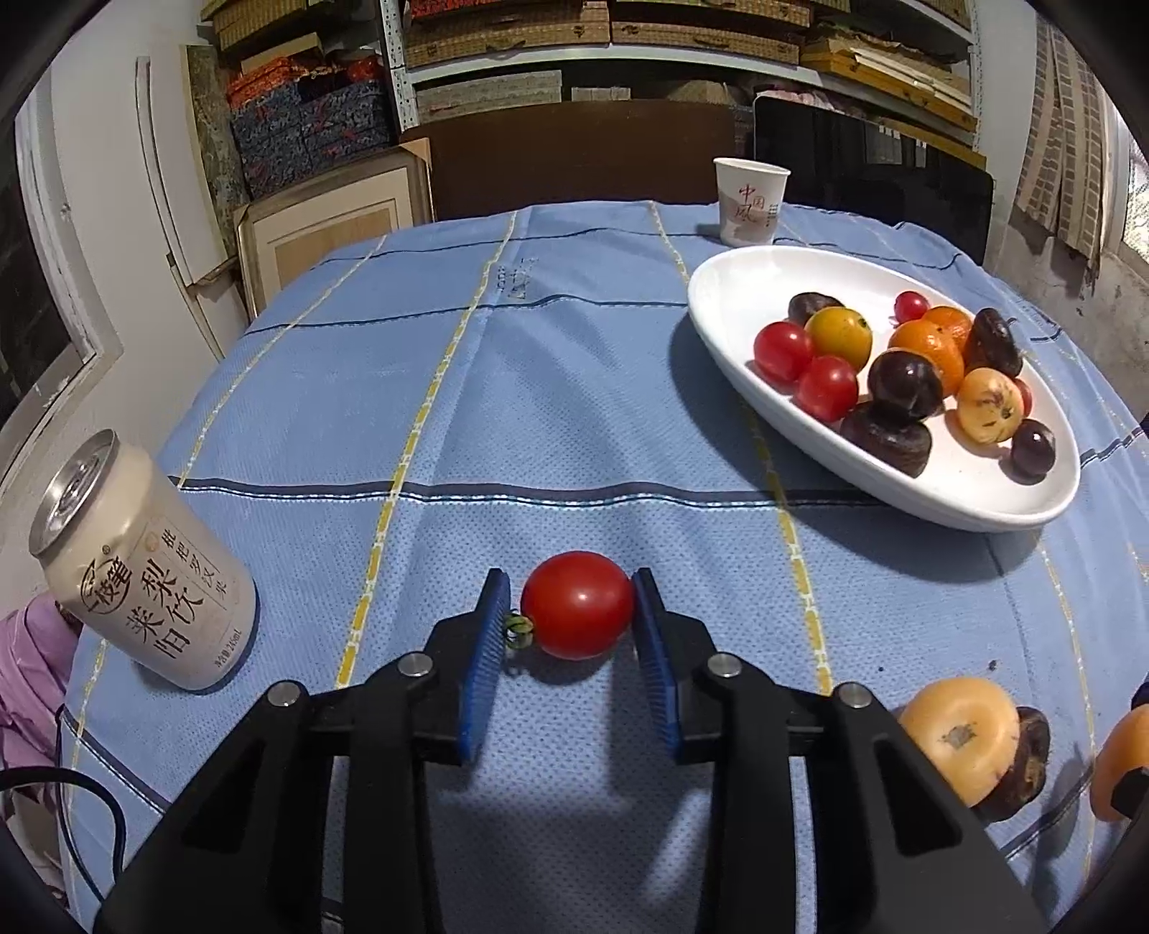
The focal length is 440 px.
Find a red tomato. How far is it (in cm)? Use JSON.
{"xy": [576, 598], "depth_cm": 10.8}
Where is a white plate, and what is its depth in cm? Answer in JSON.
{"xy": [744, 289], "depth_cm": 23.8}
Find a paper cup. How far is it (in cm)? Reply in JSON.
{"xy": [752, 190], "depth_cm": 30.4}
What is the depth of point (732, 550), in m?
0.146
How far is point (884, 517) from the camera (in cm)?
14.7
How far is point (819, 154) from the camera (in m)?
1.780
